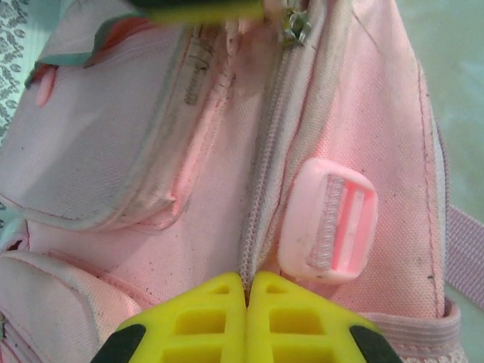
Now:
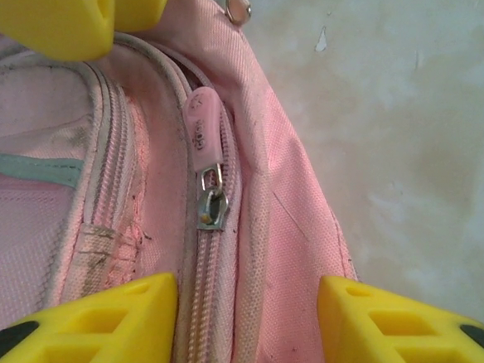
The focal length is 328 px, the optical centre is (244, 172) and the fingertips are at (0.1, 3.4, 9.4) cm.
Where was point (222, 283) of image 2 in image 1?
[298, 81]
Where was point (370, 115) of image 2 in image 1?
out of view
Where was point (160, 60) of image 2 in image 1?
out of view
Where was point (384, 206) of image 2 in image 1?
[475, 71]
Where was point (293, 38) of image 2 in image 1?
out of view
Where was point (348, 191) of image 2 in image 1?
[438, 61]
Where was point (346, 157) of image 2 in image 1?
[440, 29]
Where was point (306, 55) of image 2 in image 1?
out of view
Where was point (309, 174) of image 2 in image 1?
[397, 19]
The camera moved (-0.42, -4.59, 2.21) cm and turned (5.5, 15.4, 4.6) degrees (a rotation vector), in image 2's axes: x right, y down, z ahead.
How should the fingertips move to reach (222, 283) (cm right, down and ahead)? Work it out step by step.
Match in image 1: (298, 81)
Lens distortion: small
Without the rotation = (298, 81) rotated by (-5.5, -15.4, -4.6) degrees = (203, 114)
Shift in y = 114 - 283 = -169 px
Pixels from centre = 114 - 172 = -58 px
Depth = (focal length * move down - pixels from centre * move ahead) / shift = (328 * (-4.59) - (-58) * 2.21) / (-169) = (-1505.52 - (-128.18)) / (-169) = -1377.34 / (-169) = 8.1 cm
Right of the camera = (x - centre x) * depth / focal length = (222 - 244) * 8.1 / 328 = -0.5 cm
Down from the camera = (y - centre y) * depth / focal length = (283 - 172) * 8.1 / 328 = 2.7 cm
Offset = (right, down, depth) - fingertips = (-0.5, 2.7, 8.1) - (0.1, 3.4, 9.4) = (-0.6, -0.7, -1.3) cm
Is that point where the fingertips would close? maybe
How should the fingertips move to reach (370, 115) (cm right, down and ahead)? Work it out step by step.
Match in image 1: out of view, so can't triangulate
Depth: about 13.6 cm
Right of the camera = (x - centre x) * depth / focal length = (370 - 244) * 13.6 / 328 = 5.2 cm
Down from the camera = (y - centre y) * depth / focal length = (115 - 172) * 13.6 / 328 = -2.4 cm
Offset = (right, down, depth) - fingertips = (5.2, -2.4, 13.6) - (0.1, 3.4, 9.4) = (5.1, -5.8, 4.2) cm
Is that point where the fingertips would close? no
